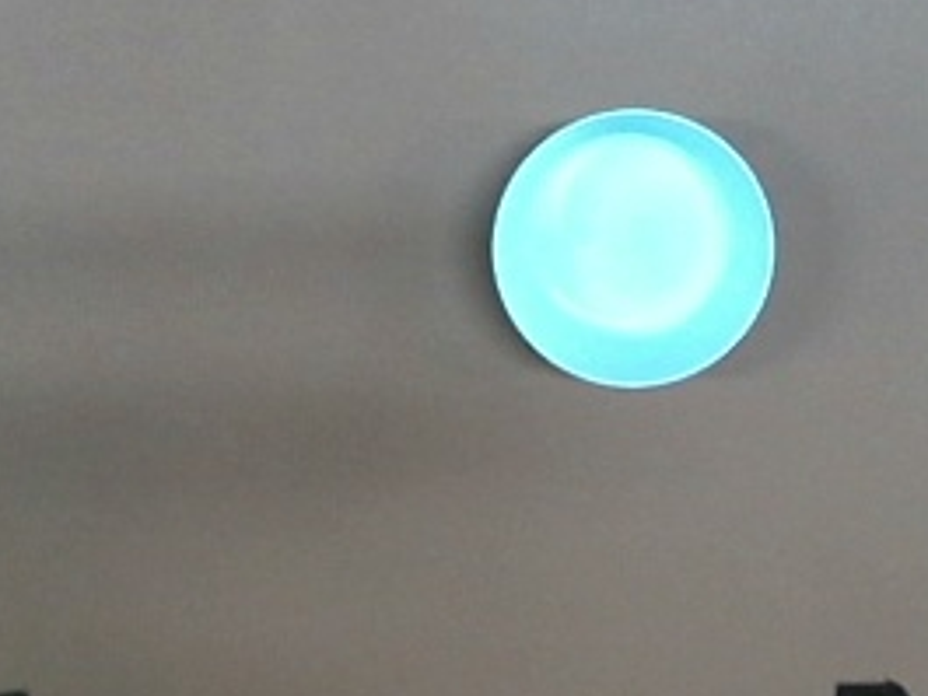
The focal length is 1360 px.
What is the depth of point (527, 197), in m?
0.598
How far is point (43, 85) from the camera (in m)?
0.619
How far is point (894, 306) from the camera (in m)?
0.622
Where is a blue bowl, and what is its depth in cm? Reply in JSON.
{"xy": [632, 222], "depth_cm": 61.2}
